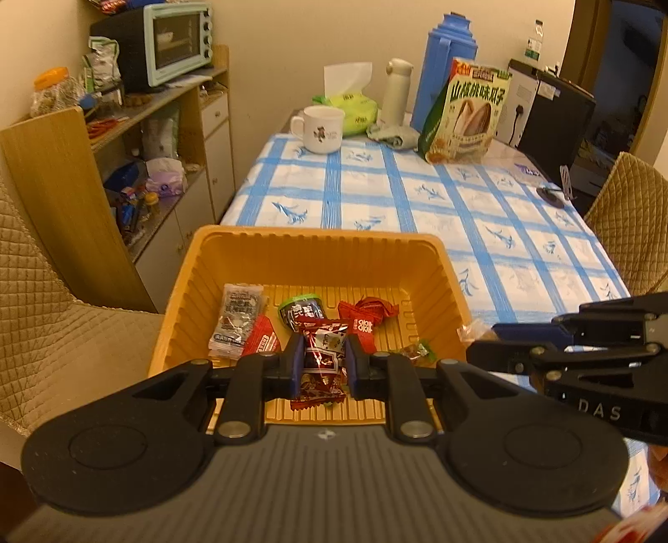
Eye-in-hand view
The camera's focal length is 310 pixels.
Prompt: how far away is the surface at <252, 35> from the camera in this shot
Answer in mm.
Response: I'd estimate 1018mm.

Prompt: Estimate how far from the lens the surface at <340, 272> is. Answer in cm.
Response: Its depth is about 34.7cm.

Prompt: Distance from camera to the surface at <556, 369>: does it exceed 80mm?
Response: yes

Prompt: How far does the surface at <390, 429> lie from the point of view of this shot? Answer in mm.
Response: Depth: 61mm.

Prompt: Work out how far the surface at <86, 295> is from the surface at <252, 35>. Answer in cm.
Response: Around 119.8cm.

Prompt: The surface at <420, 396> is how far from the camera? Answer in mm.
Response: It's roughly 73mm from the lens.

